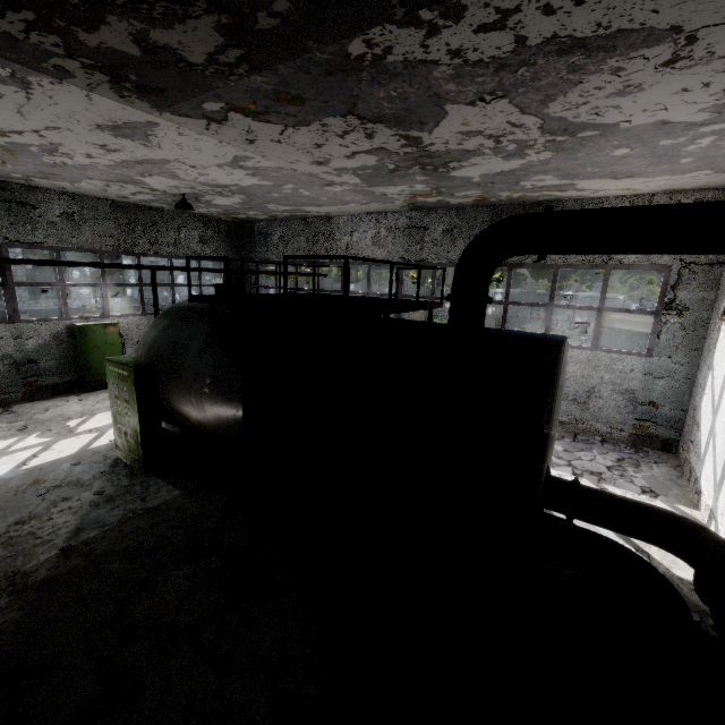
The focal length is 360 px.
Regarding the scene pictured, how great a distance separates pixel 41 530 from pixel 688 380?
1485 centimetres

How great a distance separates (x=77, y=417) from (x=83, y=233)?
258 inches

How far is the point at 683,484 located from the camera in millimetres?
8562

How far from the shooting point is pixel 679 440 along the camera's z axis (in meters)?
10.0

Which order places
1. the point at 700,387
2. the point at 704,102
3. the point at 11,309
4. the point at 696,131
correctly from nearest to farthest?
the point at 704,102 < the point at 696,131 < the point at 700,387 < the point at 11,309

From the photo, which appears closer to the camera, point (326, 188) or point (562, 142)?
point (562, 142)

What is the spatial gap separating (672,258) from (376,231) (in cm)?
912

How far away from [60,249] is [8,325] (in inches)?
116

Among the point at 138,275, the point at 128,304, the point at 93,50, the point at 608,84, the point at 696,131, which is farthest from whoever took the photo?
the point at 128,304

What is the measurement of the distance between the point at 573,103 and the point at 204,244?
15.5 m

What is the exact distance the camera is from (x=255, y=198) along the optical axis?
12.2 meters

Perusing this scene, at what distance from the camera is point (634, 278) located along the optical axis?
122ft

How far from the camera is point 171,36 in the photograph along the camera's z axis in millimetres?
3924

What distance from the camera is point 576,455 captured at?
31.8 ft

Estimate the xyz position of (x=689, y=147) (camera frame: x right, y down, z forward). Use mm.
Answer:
(5769, -3789, 6398)

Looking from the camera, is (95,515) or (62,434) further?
(62,434)

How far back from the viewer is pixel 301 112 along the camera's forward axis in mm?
5621

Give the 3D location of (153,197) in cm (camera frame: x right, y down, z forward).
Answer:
(-730, -576, 1266)

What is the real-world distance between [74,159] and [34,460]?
7.12 metres

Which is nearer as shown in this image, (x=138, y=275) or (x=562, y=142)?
(x=562, y=142)

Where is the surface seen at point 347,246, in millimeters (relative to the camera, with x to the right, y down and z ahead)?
(-627, -4762, 14867)

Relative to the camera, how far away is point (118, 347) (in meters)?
13.8

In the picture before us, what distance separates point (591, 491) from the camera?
5.88 metres
